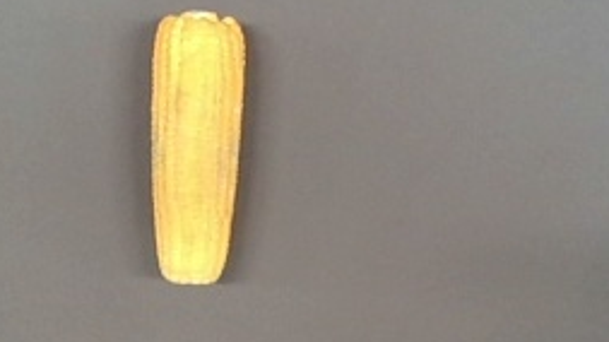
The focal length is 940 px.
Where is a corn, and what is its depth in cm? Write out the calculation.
Pixel: (198, 46)
Edges: (198, 10), (198, 282)
Apparent size = 282 - 10 = 272 px
Physical size ≈ 15.4 cm
Distance from the camera = focal length * physical size / apparent size = 940 * 15.4 / 272 = 53.2 cm
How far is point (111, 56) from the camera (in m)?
0.549
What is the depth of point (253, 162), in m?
0.560
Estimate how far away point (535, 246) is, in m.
0.566
